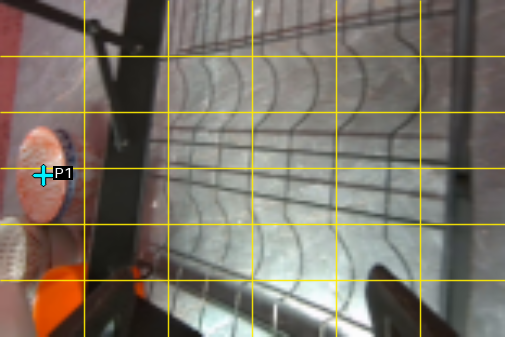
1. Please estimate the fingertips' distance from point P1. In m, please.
0.410 metres.
